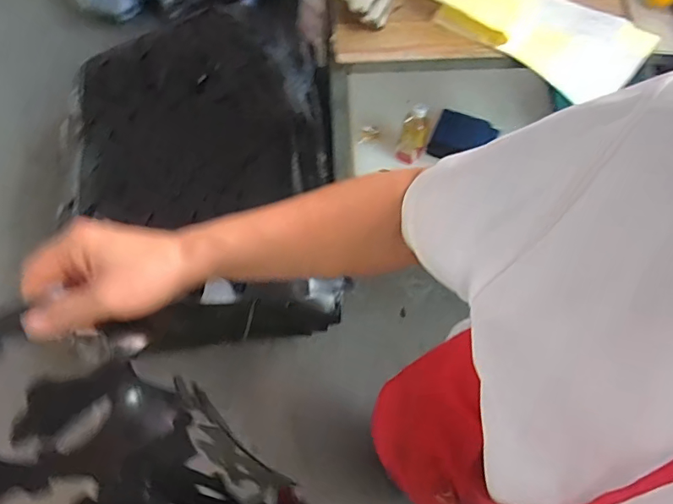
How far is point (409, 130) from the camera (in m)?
1.18
